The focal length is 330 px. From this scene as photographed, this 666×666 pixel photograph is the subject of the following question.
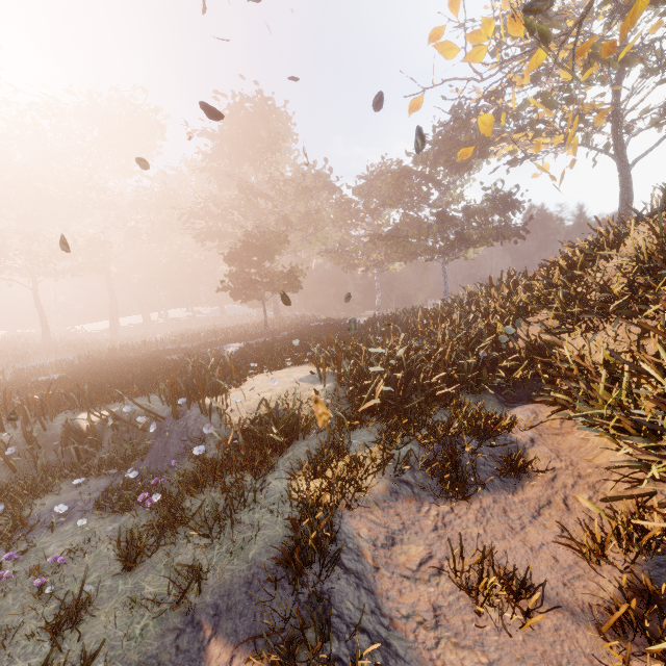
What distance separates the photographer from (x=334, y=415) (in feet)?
29.0

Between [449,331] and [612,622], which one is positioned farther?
[449,331]

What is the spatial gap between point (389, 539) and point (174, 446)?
531cm

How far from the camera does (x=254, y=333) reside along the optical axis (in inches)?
1175

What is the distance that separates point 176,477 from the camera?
23.5 ft

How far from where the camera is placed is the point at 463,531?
511 cm

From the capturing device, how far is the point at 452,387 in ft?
29.8

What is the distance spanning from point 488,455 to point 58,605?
279 inches

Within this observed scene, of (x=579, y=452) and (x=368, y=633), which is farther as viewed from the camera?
(x=579, y=452)

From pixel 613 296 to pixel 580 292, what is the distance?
1.39m

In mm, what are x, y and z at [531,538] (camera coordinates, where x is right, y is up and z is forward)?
(2863, -2968, 4809)

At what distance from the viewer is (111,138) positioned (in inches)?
1832

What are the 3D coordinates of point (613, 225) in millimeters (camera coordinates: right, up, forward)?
(8626, 3313, 10242)

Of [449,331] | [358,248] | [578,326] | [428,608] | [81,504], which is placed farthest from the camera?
[358,248]

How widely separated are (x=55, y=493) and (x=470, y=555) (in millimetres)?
8876

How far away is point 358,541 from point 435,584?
107 cm

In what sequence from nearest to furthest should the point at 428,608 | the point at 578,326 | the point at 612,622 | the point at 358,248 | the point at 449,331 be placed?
1. the point at 612,622
2. the point at 428,608
3. the point at 578,326
4. the point at 449,331
5. the point at 358,248

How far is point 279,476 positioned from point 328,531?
7.13ft

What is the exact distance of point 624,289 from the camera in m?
8.38

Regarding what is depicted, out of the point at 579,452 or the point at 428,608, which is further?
the point at 579,452

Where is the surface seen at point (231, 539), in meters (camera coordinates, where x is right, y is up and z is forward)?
(-1.47, -3.00, 4.84)

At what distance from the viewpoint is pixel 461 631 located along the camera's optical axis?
3627mm

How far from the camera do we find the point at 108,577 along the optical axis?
4.87m
